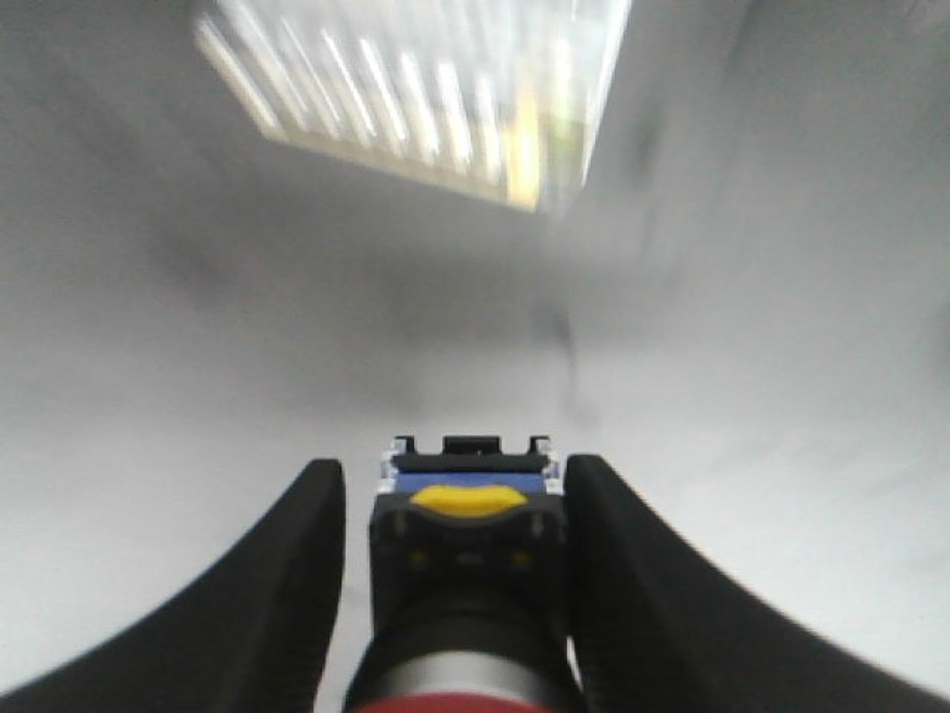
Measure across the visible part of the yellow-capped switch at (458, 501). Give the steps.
Physical span ~ 1.6 cm
Endpoints: (411, 500), (526, 503)
Span in pixels = sqrt((526 - 411)**2 + (503 - 500)**2) = 115 px
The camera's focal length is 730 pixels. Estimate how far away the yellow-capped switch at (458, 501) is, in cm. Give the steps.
Distance = focal length * physical span / span in pixels = 730 * 1.6 / 115 = 10.2 cm
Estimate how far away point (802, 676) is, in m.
0.061
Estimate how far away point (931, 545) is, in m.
0.209
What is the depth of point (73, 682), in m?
0.061
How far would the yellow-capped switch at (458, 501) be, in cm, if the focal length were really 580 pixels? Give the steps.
Distance = focal length * physical span / span in pixels = 580 * 1.6 / 115 = 8.1 cm
